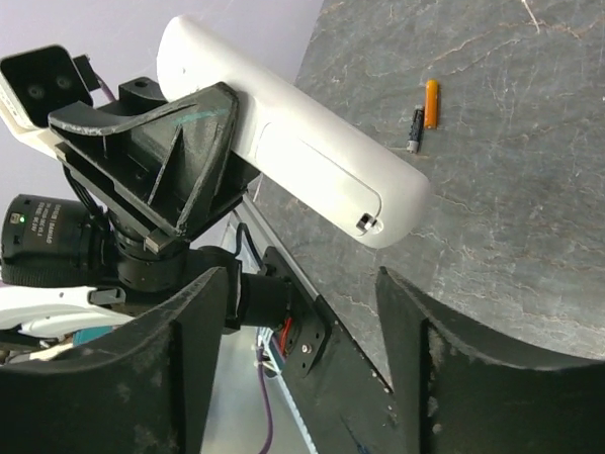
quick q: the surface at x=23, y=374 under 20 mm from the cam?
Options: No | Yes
No

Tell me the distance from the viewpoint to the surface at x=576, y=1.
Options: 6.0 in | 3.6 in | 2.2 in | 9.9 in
9.9 in

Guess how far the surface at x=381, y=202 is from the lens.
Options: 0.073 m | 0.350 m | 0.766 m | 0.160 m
0.160 m

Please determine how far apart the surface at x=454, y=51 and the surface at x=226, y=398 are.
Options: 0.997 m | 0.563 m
0.563 m

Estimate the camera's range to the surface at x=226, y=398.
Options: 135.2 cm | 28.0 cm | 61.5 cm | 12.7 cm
61.5 cm

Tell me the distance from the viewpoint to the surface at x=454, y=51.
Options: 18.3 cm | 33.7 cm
33.7 cm

